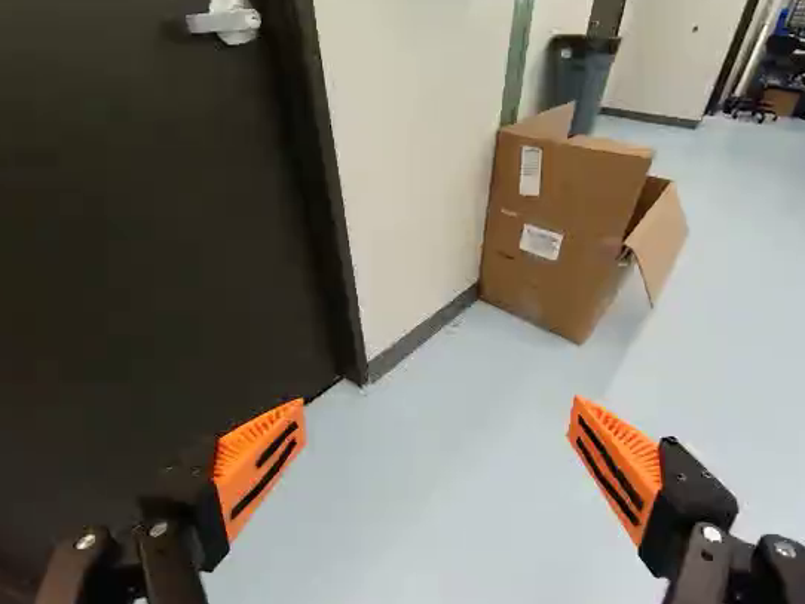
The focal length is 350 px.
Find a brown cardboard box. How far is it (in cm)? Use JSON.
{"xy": [579, 214], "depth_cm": 112.5}
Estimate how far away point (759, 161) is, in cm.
337.3
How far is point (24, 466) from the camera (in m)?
0.664
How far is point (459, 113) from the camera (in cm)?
99.3
